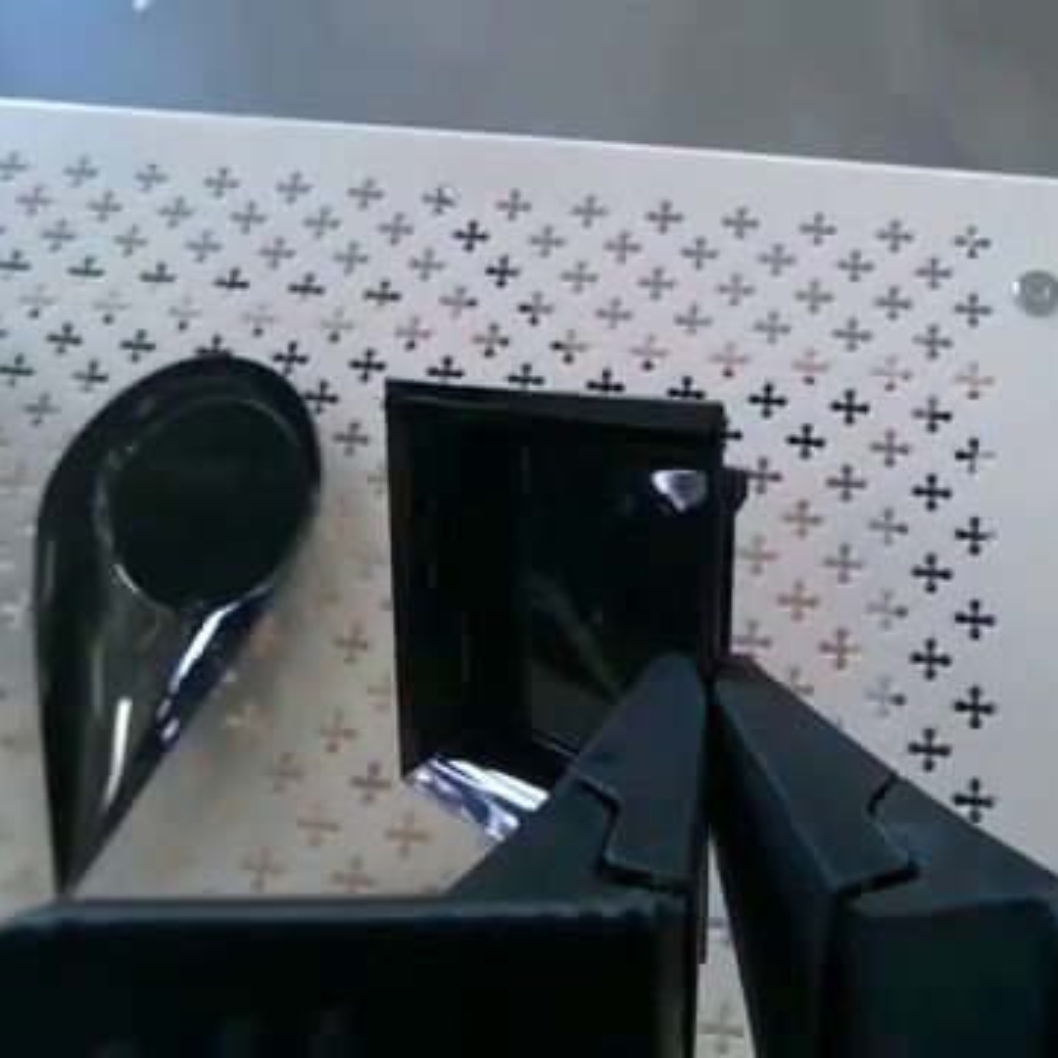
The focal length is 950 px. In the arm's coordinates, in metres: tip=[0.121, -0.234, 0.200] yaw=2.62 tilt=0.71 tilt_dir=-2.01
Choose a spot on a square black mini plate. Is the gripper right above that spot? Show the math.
Square black mini plate: pixel (548, 559)
Going straight down, the gripper lands at: (705, 754)
Error right in the image ≈ -0.020 m
Error up in the image ≈ 0.019 m
Image right, in the arm's axes = (cos(yaw), sin(yaw)) = (cos(2.62), sin(2.62)) = (-0.867, 0.498)
Image up, in the arm's axes = (-sin(yaw), cos(yaw)) = (-0.498, -0.867)
Move = error right × image right + error up × image up = -0.020 × (-0.867, 0.498) + 0.019 × (-0.498, -0.867) = (0.008, -0.026) m
New position = tip + move = (0.121, -0.234) + (0.008, -0.026) = (0.129, -0.260) m
Length of the move = √(0.008² + (-0.026)²) = 0.027 m
Lined up (within 0.02 m)? 0.027 ≥ 0.02, so no
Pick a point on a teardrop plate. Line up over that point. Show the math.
Teardrop plate: pixel (177, 592)
Going straight down, the gripper lands at: (705, 754)
Error right in the image ≈ -0.090 m
Error up in the image ≈ 0.026 m
Image right, in the arm's axes = (cos(yaw), sin(yaw)) = (cos(2.62), sin(2.62)) = (-0.867, 0.498)
Image up, in the arm's axes = (-sin(yaw), cos(yaw)) = (-0.498, -0.867)
Move = error right × image right + error up × image up = -0.090 × (-0.867, 0.498) + 0.026 × (-0.498, -0.867) = (0.065, -0.067) m
New position = tip + move = (0.121, -0.234) + (0.065, -0.067) = (0.186, -0.301) m
Length of the move = √(0.065² + (-0.067)²) = 0.093 m
Lined up before moving (within 0.02 m)? 0.093 ≥ 0.02, so no
